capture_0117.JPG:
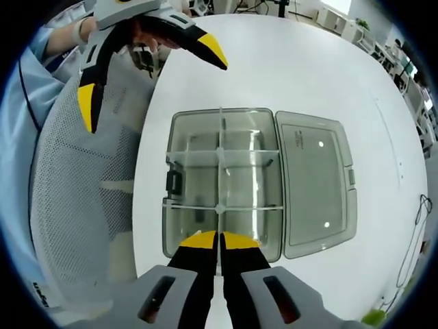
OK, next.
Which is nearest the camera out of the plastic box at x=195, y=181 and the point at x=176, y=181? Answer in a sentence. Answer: Of the plastic box at x=195, y=181 and the point at x=176, y=181, the shallower in depth is the point at x=176, y=181.
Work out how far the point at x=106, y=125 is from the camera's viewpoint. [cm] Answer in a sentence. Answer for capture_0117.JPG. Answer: As far as I can tell, the point at x=106, y=125 is 18.5 cm from the camera.
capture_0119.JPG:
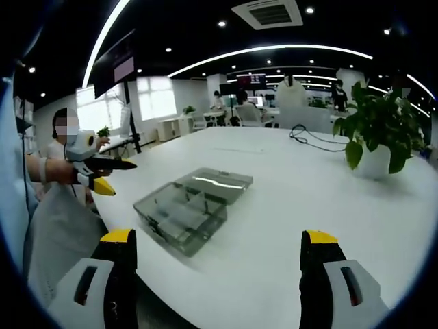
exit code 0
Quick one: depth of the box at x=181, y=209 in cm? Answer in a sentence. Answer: Looking through the camera, the box at x=181, y=209 is about 23.5 cm away.
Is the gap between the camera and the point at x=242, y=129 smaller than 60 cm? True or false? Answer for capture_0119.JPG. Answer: False
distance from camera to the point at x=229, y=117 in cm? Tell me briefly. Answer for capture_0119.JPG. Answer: The point at x=229, y=117 is at a depth of 415.5 cm.
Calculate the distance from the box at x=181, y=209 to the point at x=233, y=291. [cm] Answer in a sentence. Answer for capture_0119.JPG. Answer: Measured point to point, the box at x=181, y=209 and the point at x=233, y=291 are 15.6 cm apart.
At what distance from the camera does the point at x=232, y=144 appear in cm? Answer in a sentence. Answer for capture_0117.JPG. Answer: Relative to the camera, the point at x=232, y=144 sits at a depth of 18.7 cm.
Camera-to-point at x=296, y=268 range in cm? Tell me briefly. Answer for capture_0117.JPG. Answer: The point at x=296, y=268 is at a depth of 13.8 cm.
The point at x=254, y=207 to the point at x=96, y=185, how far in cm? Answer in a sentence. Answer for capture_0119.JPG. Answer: In the real scene, the point at x=254, y=207 and the point at x=96, y=185 are separated by 29.4 cm, point to point.
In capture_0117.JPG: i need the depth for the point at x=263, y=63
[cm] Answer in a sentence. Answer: The point at x=263, y=63 has a depth from the camera of 23.0 cm.
